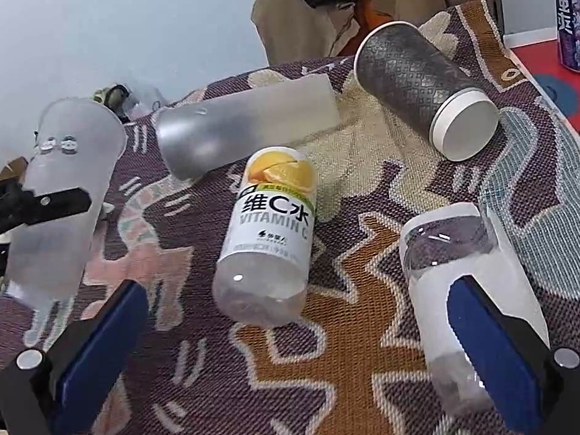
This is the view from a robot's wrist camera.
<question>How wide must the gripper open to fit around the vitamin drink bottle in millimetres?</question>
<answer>60</answer>
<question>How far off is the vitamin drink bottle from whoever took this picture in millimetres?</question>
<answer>246</answer>
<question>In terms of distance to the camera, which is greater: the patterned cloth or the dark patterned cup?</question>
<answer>dark patterned cup</answer>
